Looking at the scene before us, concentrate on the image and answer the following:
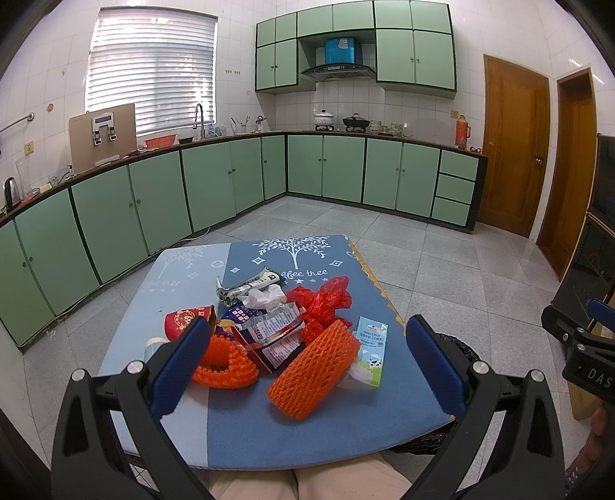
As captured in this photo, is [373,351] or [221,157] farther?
[221,157]

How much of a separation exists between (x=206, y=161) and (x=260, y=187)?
773 mm

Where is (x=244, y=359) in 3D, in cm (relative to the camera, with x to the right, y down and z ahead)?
(-7.9, 13.8, 27.0)

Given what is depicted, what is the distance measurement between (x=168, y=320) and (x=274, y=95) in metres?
3.45

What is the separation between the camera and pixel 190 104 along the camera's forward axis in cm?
186.7

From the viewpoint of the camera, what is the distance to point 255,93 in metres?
2.56

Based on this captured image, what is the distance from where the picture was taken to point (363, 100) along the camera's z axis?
2.39 meters

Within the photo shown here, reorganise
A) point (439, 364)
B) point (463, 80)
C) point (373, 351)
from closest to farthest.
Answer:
point (439, 364)
point (373, 351)
point (463, 80)

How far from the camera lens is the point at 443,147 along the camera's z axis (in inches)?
69.37

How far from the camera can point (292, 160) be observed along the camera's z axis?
2.63 m

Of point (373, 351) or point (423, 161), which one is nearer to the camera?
point (373, 351)

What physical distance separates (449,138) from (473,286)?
1769mm

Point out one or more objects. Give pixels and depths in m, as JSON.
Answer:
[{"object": "counter", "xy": [237, 432], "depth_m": 0.223}]

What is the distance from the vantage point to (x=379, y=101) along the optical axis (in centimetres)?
230.2

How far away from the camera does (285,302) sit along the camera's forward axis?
395mm

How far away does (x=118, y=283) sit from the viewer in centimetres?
126.6

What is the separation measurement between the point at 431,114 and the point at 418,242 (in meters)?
1.55

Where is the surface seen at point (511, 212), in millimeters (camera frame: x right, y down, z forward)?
(2406, -450, 1999)
